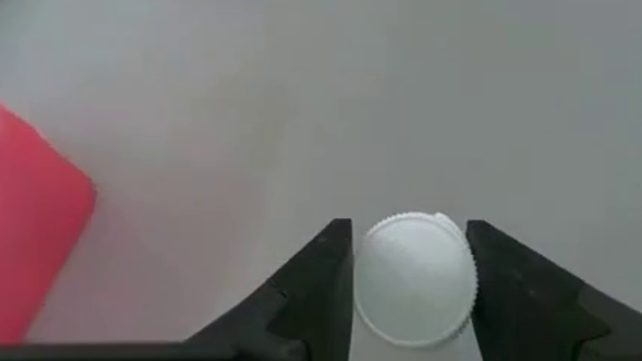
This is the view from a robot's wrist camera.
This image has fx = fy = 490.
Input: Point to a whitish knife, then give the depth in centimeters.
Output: Not in view.
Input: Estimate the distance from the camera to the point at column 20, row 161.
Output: 20.5cm.
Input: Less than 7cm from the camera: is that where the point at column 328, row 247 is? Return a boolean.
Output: False
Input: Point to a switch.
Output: No switch in this image.
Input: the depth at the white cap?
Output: 9.5cm.
